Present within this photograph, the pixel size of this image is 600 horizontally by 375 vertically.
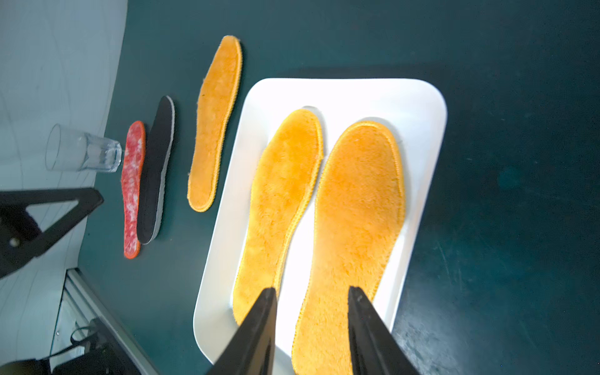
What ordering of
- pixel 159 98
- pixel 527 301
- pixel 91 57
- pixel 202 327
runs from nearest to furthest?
pixel 527 301 < pixel 202 327 < pixel 159 98 < pixel 91 57

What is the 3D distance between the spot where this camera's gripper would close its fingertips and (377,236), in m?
0.095

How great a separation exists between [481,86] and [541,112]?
0.130 ft

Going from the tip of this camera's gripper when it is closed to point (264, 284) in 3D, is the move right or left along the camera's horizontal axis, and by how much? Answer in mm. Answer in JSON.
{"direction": "left", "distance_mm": 47}

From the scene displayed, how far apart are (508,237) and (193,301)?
34.8 centimetres

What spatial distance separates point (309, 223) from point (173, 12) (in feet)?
1.562

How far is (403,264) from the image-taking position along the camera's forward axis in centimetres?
16.6

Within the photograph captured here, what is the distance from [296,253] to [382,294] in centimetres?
8.7

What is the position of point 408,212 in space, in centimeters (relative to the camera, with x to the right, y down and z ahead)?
(8.5, 2.1, 17.1)

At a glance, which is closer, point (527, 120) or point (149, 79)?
point (527, 120)

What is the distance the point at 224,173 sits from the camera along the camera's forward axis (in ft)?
0.949

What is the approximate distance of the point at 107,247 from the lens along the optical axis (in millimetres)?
443

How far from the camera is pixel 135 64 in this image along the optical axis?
0.466 meters

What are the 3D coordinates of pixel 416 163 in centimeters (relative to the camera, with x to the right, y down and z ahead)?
(9.1, -1.6, 17.2)

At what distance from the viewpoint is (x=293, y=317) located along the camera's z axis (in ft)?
0.697

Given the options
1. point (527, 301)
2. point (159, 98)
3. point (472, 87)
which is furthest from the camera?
point (159, 98)

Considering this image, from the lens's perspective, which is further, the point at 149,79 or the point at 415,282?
the point at 149,79

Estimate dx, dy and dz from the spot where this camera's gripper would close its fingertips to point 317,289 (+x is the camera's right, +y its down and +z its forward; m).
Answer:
(0.007, 0.039, 0.098)

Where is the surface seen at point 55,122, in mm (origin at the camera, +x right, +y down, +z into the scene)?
(-564, -128, 475)

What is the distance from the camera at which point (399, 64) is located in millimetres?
190

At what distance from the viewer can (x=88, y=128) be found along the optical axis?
0.520 meters

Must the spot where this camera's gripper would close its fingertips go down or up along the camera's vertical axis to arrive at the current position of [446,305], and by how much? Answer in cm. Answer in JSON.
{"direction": "down", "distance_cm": 3.3}

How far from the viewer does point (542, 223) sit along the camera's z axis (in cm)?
13.7

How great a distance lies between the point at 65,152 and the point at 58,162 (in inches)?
0.74

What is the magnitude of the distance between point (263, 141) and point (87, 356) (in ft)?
1.473

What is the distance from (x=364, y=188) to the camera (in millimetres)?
179

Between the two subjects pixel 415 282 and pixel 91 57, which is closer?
pixel 415 282
